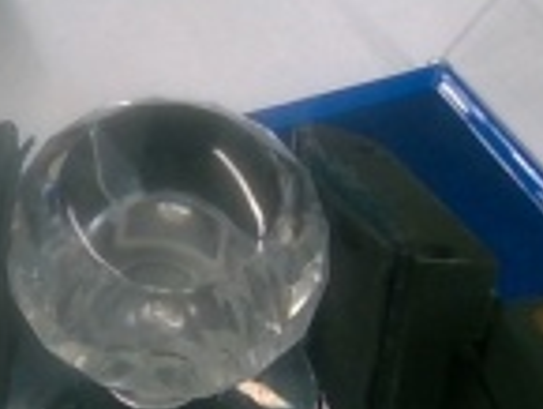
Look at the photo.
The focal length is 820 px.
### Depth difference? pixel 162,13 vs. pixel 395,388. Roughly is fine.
24 centimetres

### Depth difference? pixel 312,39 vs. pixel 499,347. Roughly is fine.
25 centimetres

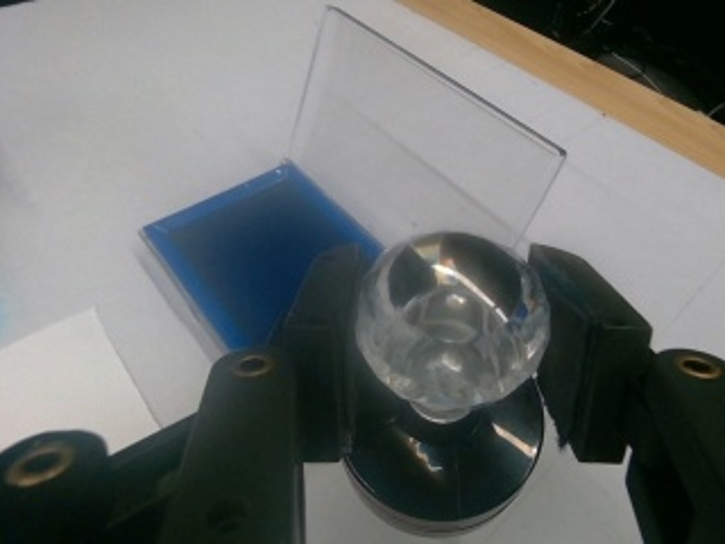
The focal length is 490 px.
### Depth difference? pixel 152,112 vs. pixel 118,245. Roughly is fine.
7 centimetres

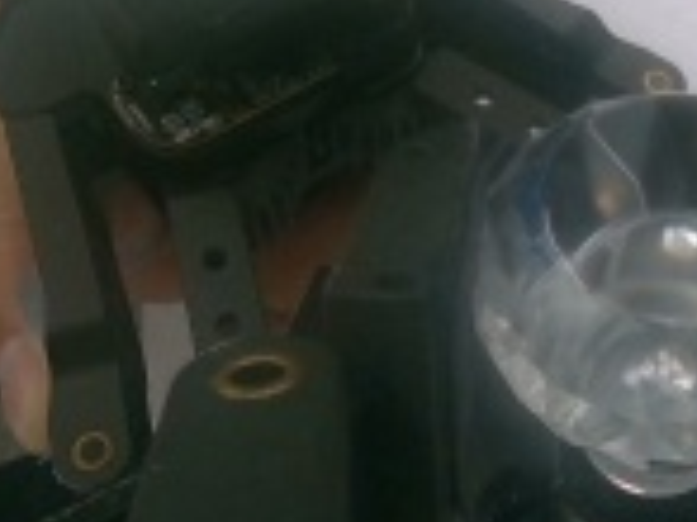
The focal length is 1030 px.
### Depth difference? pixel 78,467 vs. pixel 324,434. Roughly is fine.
7 centimetres

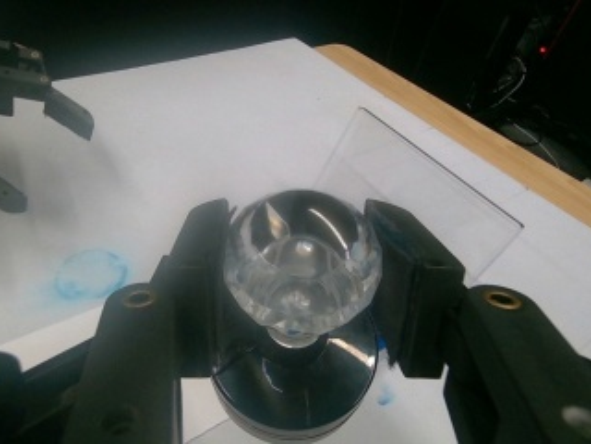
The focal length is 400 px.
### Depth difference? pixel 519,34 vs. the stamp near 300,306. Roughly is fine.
157 centimetres

